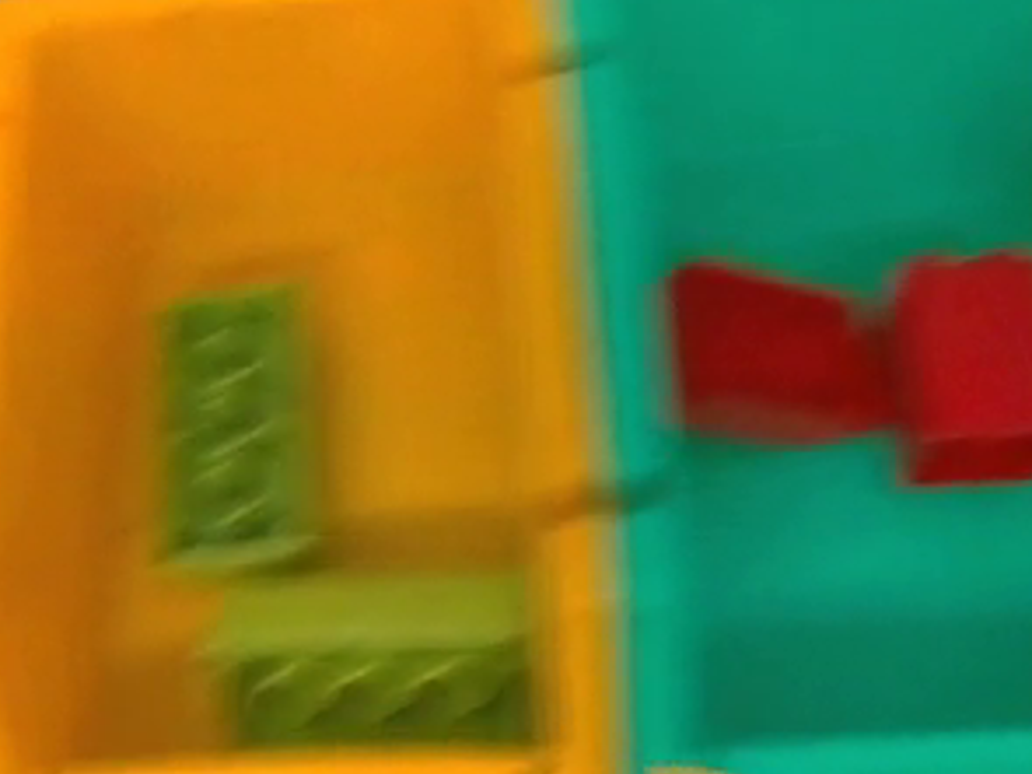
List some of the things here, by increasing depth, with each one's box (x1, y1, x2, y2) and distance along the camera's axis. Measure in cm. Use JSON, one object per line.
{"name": "green toy brick", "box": [206, 574, 532, 746], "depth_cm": 26.8}
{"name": "green toy brick", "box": [161, 287, 318, 571], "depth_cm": 29.6}

